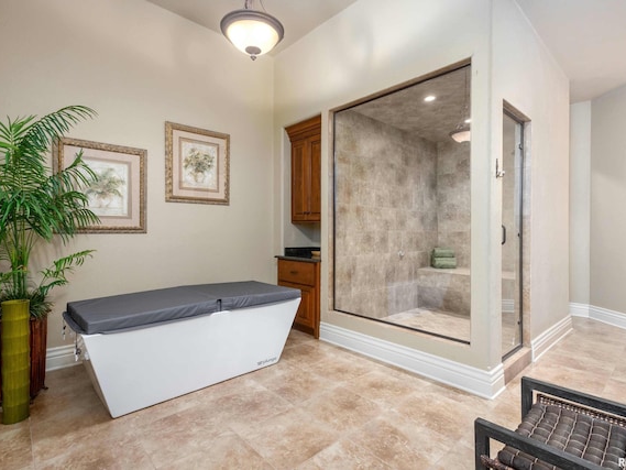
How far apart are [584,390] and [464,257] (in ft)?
4.12

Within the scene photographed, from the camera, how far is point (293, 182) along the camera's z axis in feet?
13.3

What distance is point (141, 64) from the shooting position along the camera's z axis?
10.2 ft

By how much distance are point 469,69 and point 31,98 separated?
3.47m

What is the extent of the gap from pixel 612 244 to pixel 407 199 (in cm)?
269

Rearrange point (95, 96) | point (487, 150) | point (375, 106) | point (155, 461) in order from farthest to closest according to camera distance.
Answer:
point (375, 106) > point (95, 96) > point (487, 150) > point (155, 461)

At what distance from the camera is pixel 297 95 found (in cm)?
383

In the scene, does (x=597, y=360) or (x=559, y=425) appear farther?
(x=597, y=360)

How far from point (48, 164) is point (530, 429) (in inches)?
140

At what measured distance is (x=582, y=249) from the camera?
4713mm

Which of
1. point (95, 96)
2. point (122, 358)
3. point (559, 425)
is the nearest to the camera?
point (559, 425)

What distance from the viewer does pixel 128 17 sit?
3017 millimetres

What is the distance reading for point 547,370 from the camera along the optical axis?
2836 millimetres

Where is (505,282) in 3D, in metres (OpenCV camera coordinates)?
(1.56, 0.38, 2.70)

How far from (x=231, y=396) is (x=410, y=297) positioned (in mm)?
2575

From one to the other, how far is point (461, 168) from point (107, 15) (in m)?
3.57

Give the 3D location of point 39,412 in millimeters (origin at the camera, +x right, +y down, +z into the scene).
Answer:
(-1763, 1139, 2039)

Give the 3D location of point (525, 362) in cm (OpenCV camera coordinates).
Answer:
(183, 110, 288)

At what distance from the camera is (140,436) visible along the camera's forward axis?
181cm

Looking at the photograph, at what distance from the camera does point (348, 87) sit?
3.25 m

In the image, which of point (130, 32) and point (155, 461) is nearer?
point (155, 461)

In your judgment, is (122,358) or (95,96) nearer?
(122,358)

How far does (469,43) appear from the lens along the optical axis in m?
2.40
